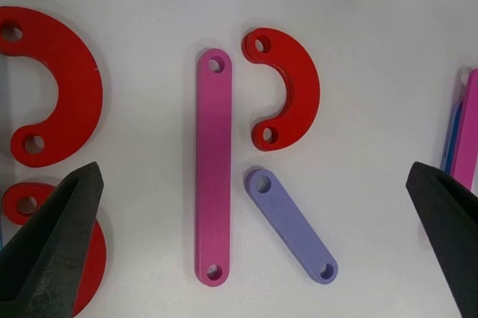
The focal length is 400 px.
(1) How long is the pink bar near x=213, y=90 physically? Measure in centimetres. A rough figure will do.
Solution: It's 13cm long.
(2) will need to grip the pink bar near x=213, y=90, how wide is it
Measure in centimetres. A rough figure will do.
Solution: My estimate is 2cm.
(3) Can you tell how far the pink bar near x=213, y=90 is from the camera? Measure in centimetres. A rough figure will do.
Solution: 21cm or so.
